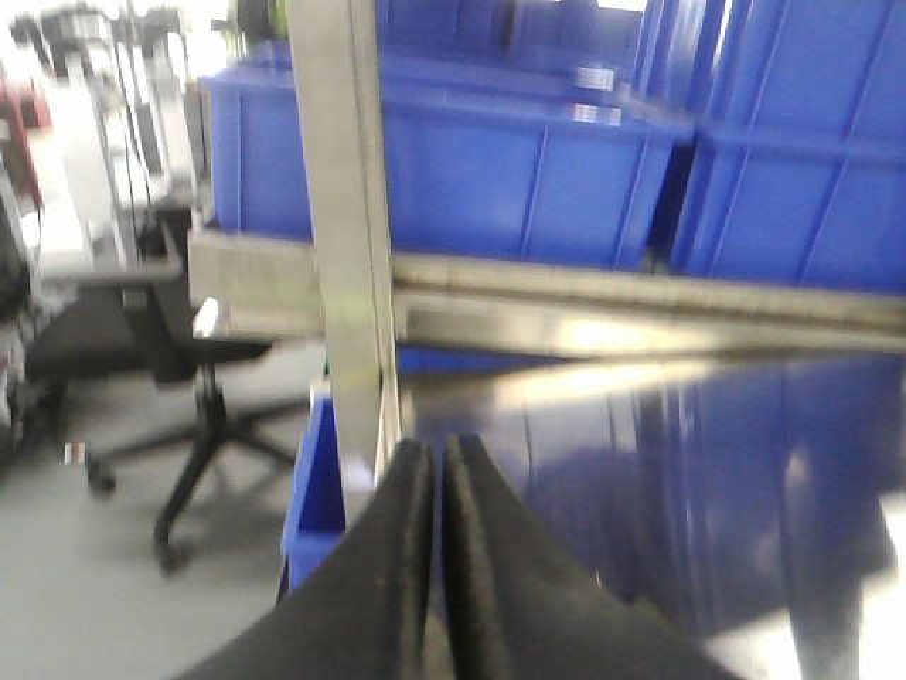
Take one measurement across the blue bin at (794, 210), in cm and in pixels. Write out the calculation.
True span ≈ 15.6 cm
Edge pixels: (788, 282), (802, 133)
Apparent span = √((802 − 788)² + (282 − 133)²) = 150 px
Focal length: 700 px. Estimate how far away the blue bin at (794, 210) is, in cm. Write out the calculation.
Distance = focal length × true span / apparent span = 700 × 15.6 / 150 = 72.8 cm
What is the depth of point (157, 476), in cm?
172.3
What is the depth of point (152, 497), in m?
1.659
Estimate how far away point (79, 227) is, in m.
1.969
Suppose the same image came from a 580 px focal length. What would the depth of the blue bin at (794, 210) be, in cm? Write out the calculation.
Distance = focal length × true span / apparent span = 580 × 15.6 / 150 = 60.3 cm
